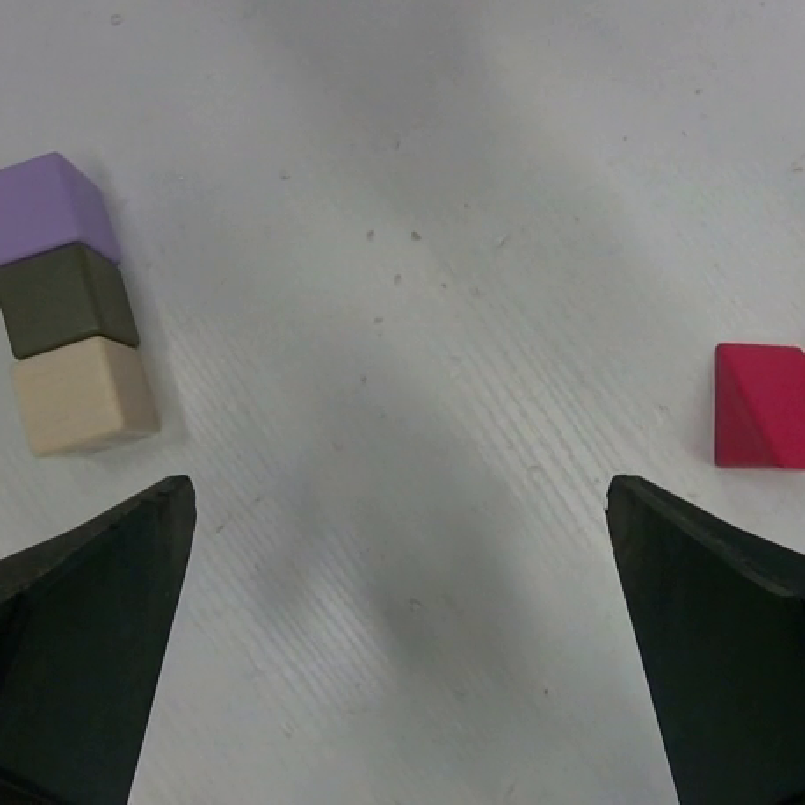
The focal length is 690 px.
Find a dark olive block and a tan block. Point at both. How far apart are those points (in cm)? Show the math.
Dark olive block: at (64, 296), depth ≈ 20.5 cm
Tan block: at (83, 392), depth ≈ 20.2 cm
Difference in the image plane ≈ 3.0 cm
Depth difference = 20.5 - 20.2 = 0.3 cm
Total distance = √(difference in the image plane² + depth difference²) = √(3.0² + 0.3²) = 3.0 cm
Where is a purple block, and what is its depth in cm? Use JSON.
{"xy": [39, 206], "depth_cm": 20.8}
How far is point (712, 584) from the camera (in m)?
0.098
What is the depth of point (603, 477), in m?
0.226
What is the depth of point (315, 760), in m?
0.217
